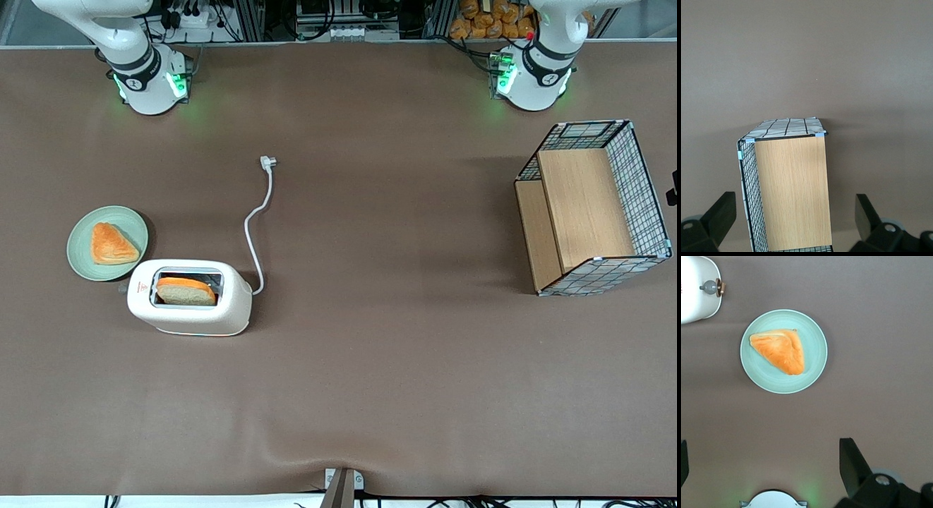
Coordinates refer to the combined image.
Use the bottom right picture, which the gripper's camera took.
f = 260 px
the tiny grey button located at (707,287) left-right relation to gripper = Left.
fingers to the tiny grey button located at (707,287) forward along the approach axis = 305 millimeters.
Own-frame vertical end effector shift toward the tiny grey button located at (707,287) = Up.
